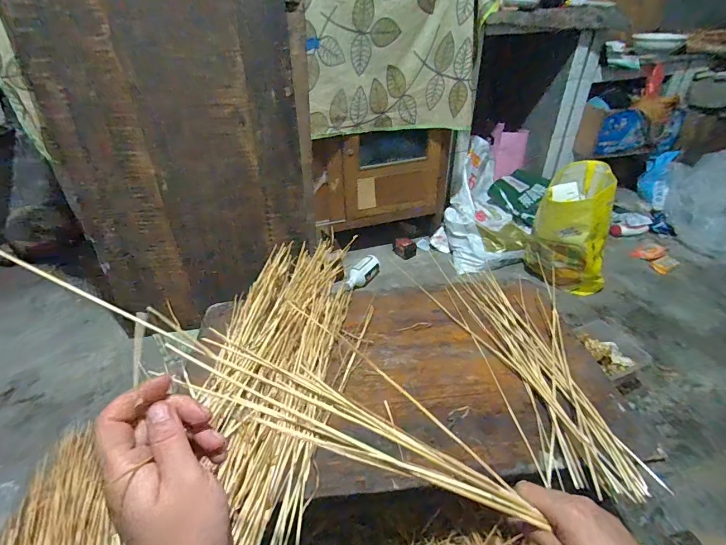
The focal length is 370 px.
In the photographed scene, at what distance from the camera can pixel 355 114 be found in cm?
122.5

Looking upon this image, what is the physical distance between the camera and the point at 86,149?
3.196 ft

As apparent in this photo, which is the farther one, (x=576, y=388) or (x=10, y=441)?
(x=10, y=441)

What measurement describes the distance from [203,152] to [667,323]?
61.66 inches

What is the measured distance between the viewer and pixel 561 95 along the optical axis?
64.13 inches

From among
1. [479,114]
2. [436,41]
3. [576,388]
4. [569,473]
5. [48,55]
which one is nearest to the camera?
[569,473]

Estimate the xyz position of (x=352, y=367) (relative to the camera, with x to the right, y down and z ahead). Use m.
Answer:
(-0.020, 0.189, 0.744)

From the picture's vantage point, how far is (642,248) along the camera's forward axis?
1604 millimetres

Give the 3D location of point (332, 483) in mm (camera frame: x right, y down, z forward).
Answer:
(-47, 322, 572)

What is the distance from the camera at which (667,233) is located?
169.7 cm

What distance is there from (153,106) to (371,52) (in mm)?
640

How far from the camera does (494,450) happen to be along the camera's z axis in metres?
0.60

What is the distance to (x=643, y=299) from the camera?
137.2 centimetres

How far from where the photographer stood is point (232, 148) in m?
1.00

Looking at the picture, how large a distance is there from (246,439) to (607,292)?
4.412 ft

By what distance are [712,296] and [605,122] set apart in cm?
82.6

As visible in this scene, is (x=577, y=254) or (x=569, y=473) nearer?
(x=569, y=473)

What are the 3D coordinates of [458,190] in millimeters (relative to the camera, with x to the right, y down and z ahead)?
(420, -362, 1649)

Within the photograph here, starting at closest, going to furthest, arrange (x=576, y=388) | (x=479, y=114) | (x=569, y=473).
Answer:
(x=569, y=473)
(x=576, y=388)
(x=479, y=114)

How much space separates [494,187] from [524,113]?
386 millimetres

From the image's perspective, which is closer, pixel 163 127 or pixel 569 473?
pixel 569 473

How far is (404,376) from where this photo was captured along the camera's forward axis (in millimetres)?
724

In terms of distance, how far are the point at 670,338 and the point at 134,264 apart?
1.69 m
